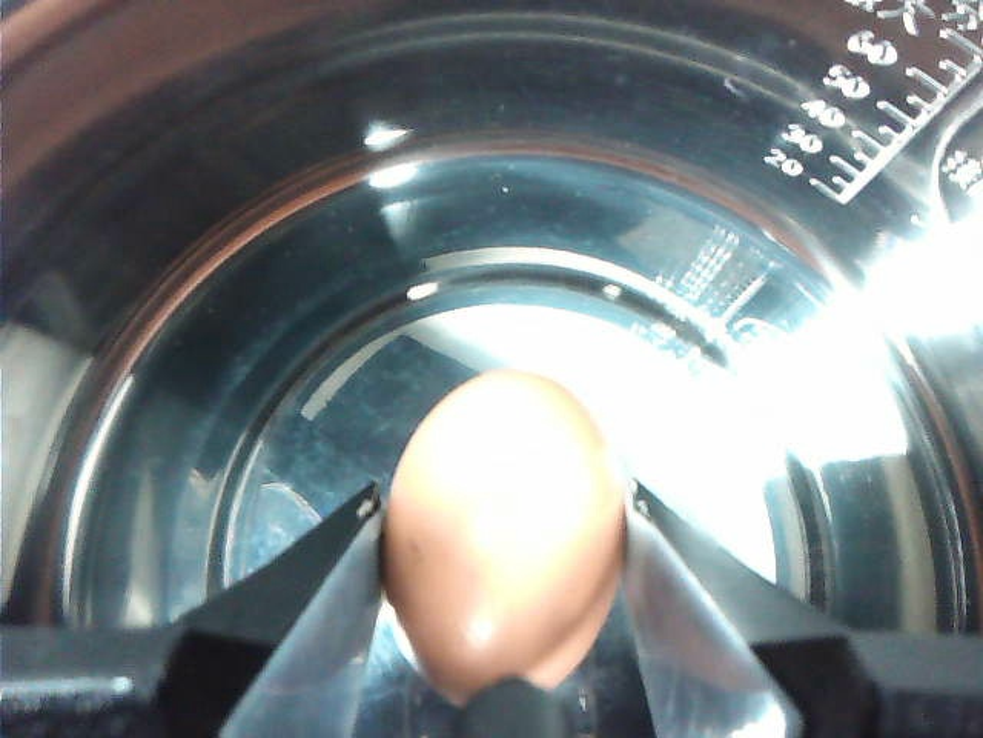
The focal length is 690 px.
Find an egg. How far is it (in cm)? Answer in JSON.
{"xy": [503, 531], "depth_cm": 10.2}
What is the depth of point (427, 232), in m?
0.173
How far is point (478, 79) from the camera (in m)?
0.142
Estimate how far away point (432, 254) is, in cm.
17.7
